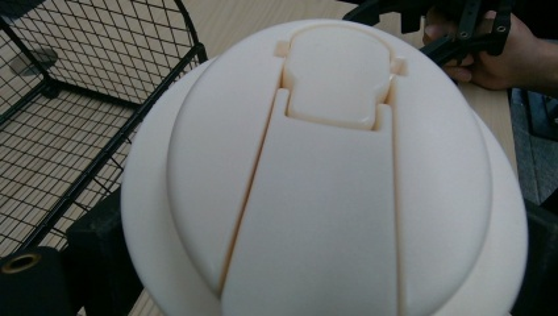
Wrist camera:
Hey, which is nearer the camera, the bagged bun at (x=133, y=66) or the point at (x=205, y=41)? not in the image
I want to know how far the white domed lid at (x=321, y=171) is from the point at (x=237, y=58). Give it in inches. 1.4 inches
